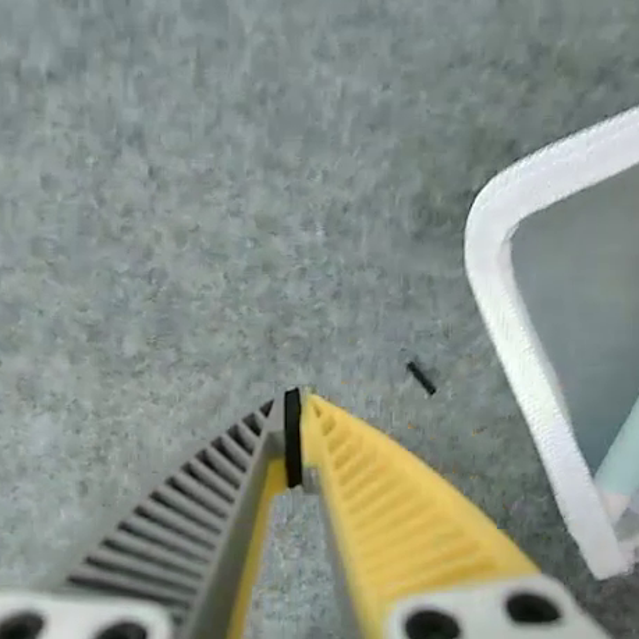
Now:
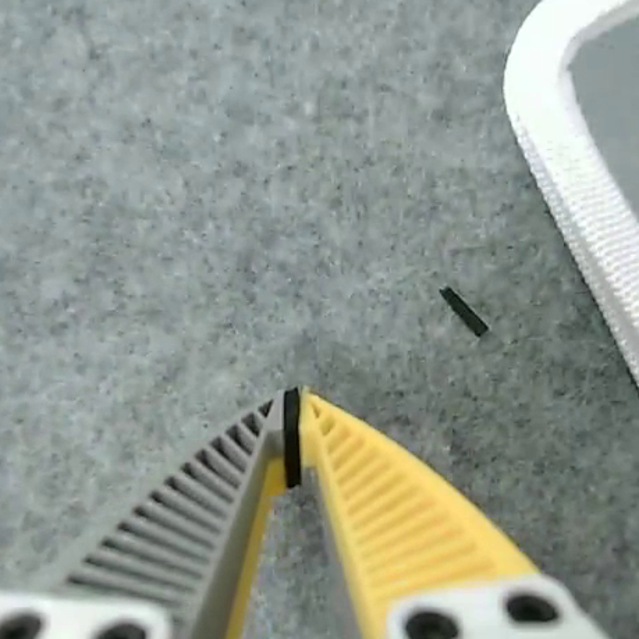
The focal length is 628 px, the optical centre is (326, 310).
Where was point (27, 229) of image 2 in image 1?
[115, 305]
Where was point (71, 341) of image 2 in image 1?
[152, 384]
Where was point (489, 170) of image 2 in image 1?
[448, 278]
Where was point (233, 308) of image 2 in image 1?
[260, 365]
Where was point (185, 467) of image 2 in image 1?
on the gripper
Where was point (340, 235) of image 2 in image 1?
[337, 319]
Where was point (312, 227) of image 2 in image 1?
[319, 313]
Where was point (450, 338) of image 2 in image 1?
[410, 392]
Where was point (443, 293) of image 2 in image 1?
[407, 364]
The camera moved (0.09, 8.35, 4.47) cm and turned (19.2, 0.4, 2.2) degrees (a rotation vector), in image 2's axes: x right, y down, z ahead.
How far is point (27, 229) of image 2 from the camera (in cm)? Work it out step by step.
In image 1: (115, 305)
Lens distortion: small
Corrected for the turn = (115, 305) rotated by (-19.2, -0.4, -2.2) degrees = (102, 532)
Parallax in y = 532 - 229 = 303 px
Pixels from centre = 532 - 310 = 222 px
Depth = (focal length * move down - pixels from centre * move ahead) / parallax = (628 * 8.35 - 222 * 4.47) / 303 = (5243.8 - 992.34) / 303 = 4251.46 / 303 = 14.0 cm
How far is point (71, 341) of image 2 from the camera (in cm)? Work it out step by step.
In image 1: (152, 384)
Lens distortion: small
Corrected for the turn = (152, 384) rotated by (-19.2, -0.4, -2.2) degrees = (136, 623)
Parallax in y = 623 - 341 = 282 px
Pixels from centre = 623 - 310 = 313 px
Depth = (focal length * move down - pixels from centre * move ahead) / parallax = (628 * 8.35 - 313 * 4.47) / 282 = (5243.8 - 1399.11) / 282 = 3844.69 / 282 = 13.6 cm
